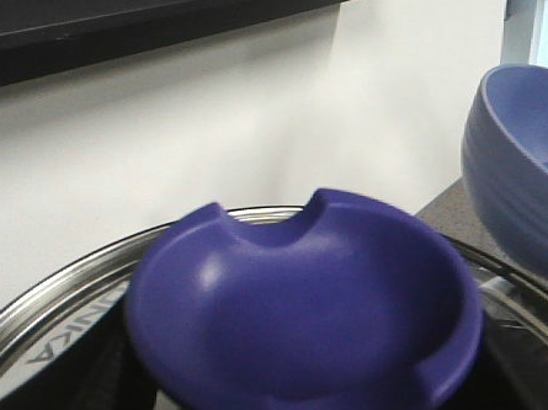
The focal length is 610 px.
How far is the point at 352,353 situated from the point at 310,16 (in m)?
0.419

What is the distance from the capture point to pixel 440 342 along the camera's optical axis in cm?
10.5

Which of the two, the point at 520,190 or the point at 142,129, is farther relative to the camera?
the point at 142,129

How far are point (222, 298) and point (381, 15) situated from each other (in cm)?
50.1

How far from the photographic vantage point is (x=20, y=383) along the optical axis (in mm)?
80

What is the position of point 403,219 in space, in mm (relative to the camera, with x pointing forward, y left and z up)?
(126, -27, -3)

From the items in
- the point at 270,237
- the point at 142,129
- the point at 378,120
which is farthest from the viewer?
the point at 378,120

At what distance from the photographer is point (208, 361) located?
4.28 inches

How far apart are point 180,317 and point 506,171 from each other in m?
0.218

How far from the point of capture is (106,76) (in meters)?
0.362

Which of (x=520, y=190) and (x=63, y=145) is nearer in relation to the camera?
(x=520, y=190)

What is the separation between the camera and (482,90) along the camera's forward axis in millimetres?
301

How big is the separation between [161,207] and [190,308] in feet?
1.039

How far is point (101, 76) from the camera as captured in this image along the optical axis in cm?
36.0

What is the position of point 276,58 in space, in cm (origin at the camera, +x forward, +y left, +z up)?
(47.3, -0.2, 11.6)

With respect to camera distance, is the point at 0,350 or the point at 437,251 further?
the point at 0,350

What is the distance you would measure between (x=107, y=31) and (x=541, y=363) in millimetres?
241

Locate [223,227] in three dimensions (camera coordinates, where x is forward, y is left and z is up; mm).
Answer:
(128, 11, -5)

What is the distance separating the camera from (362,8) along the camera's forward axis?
537mm

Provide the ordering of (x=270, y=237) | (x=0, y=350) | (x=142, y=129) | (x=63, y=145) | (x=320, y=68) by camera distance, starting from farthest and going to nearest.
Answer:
(x=320, y=68) > (x=142, y=129) > (x=63, y=145) > (x=0, y=350) > (x=270, y=237)

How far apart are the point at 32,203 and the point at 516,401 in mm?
309

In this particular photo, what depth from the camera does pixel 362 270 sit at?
0.404 feet

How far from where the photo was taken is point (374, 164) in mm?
637
